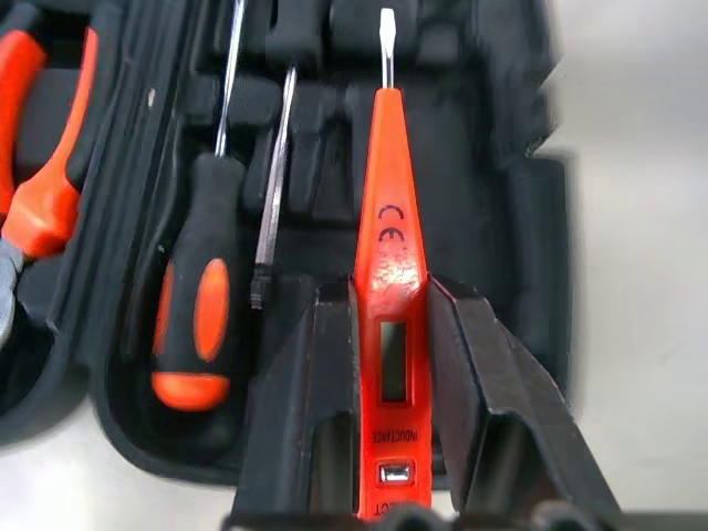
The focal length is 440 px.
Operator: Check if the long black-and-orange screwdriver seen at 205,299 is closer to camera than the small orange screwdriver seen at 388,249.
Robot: no
